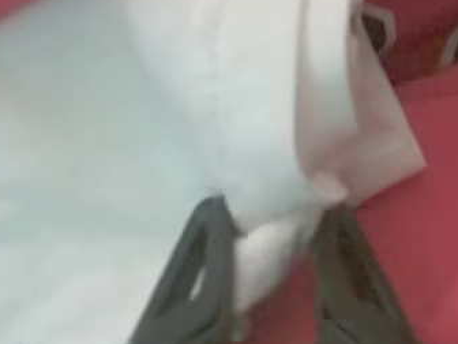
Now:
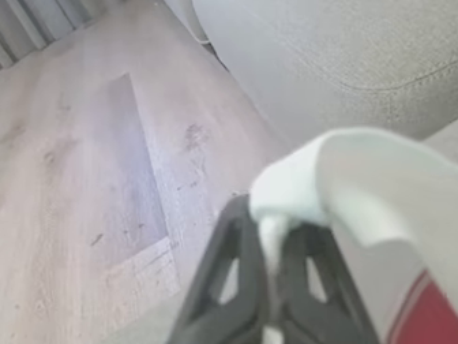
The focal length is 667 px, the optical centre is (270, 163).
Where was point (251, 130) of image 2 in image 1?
out of view
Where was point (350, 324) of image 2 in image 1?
on the gripper
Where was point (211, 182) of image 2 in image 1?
out of view
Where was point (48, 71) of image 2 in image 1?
out of view
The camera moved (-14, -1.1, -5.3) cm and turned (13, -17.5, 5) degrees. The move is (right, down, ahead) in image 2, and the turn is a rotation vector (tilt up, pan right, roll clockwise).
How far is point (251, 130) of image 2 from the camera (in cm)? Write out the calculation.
Same point in image 1: out of view, so can't triangulate
Depth by eye ≈ 142.2 cm
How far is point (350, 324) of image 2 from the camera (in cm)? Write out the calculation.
Same point in image 1: it moves with the camera, so can't triangulate
Depth by eye ≈ 7.7 cm
